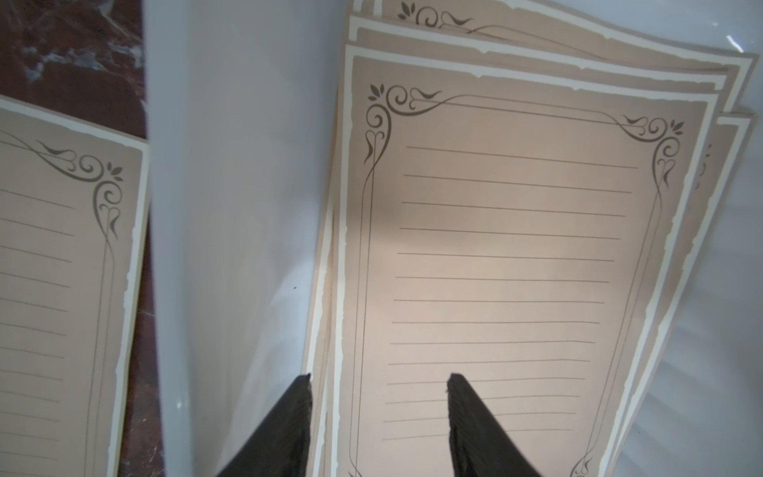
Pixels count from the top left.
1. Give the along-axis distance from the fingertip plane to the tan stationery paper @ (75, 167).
2.1 inches forward.
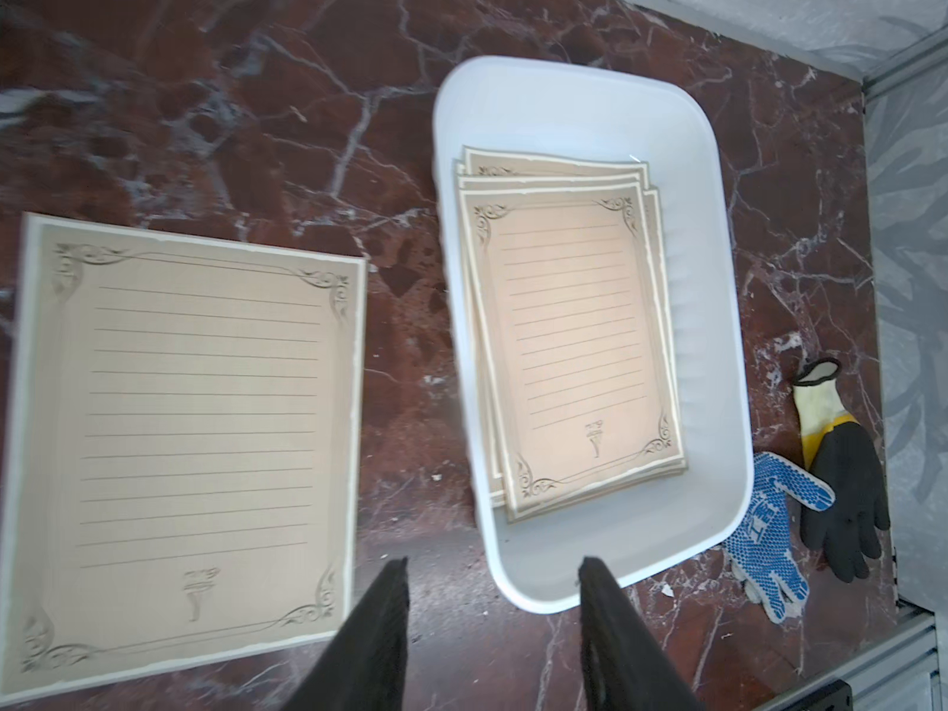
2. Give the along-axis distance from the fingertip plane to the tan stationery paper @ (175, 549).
4.3 inches forward.
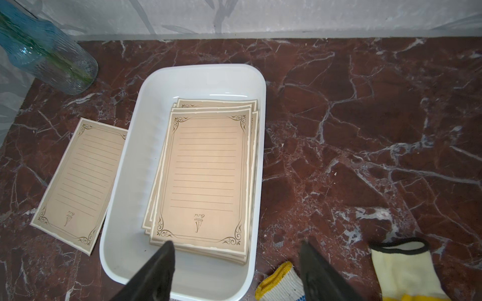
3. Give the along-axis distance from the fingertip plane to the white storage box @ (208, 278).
3.6 inches forward.
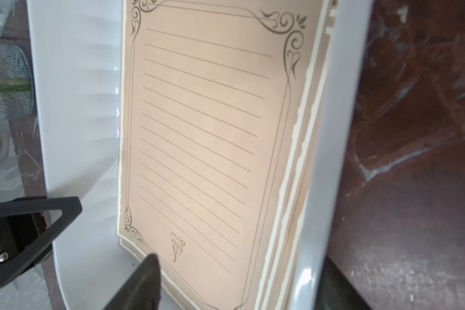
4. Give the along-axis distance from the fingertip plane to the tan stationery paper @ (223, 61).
3.9 inches forward.
